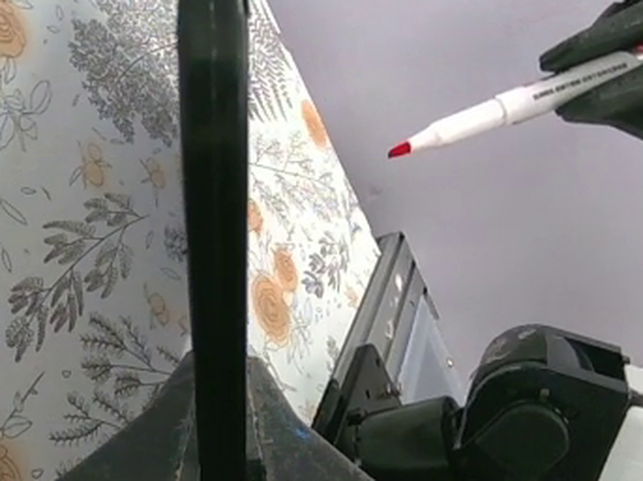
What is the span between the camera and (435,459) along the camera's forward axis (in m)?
0.39

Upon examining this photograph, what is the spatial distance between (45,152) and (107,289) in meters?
0.06

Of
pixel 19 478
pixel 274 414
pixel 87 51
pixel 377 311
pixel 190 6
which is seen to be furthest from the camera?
pixel 377 311

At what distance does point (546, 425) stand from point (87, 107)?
257mm

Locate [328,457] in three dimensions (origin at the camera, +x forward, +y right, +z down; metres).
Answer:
(0.093, 0.001, 0.028)

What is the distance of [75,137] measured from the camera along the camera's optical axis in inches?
11.43

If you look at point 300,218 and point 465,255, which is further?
point 465,255

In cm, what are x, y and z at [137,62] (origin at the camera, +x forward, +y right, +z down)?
(35.8, -9.0, -8.7)

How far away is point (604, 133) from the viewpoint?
0.62 metres

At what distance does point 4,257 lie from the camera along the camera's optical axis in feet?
0.76

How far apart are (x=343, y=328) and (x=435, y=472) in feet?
0.43

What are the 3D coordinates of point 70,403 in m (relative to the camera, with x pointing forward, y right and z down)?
(0.237, -0.084, 0.055)

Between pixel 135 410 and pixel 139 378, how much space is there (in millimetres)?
14

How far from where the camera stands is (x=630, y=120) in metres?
0.24

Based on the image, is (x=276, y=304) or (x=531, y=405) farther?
(x=276, y=304)

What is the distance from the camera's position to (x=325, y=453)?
3.71 inches

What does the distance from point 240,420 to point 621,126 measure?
0.20 metres

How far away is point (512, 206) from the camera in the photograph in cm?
66.3

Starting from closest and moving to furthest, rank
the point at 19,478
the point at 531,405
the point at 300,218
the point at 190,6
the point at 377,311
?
1. the point at 190,6
2. the point at 19,478
3. the point at 531,405
4. the point at 300,218
5. the point at 377,311

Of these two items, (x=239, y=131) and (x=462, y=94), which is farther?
(x=462, y=94)

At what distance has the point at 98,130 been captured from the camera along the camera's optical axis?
30.7cm

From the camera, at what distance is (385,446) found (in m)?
0.41

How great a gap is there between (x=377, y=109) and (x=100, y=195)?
386mm
